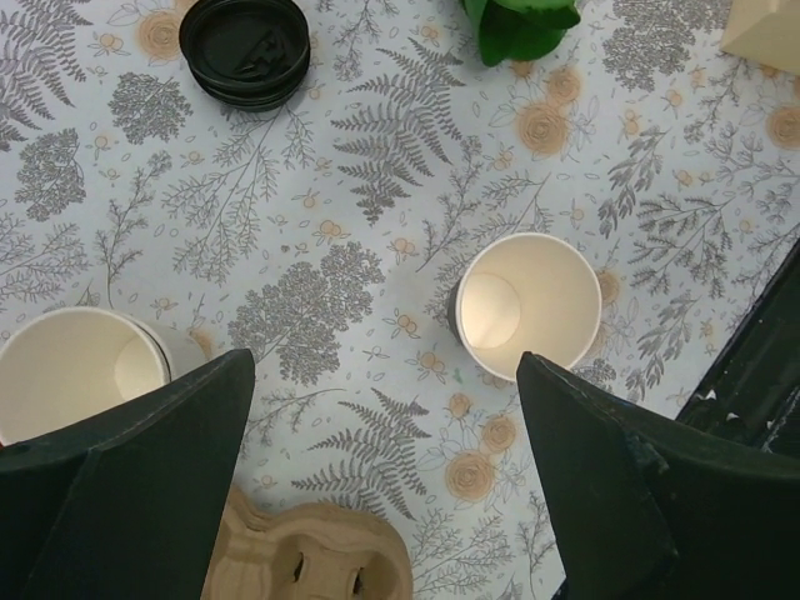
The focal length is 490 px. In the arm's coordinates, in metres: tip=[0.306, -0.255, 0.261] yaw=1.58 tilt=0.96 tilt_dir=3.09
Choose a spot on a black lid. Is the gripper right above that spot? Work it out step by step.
Black lid: at (245, 49)
Spot straight below the gripper: (361, 351)
Offset right in the image ≈ -0.090 m
Offset up in the image ≈ 0.225 m
Image right, in the arm's axes = (cos(yaw), sin(yaw)) = (cos(1.58), sin(1.58)) = (-0.009, 1.000)
Image up, in the arm's axes = (-sin(yaw), cos(yaw)) = (-1.000, -0.009)
Move = offset right × image right + offset up × image up = -0.090 × (-0.009, 1.000) + 0.225 × (-1.000, -0.009) = (-0.224, -0.092) m
New position = tip + move = (0.306, -0.255) + (-0.224, -0.092) = (0.082, -0.347) m
Length of the move = √((-0.224)² + (-0.092)²) = 0.242 m
Lined up (within 0.02 m)? 0.242 ≥ 0.02, so no
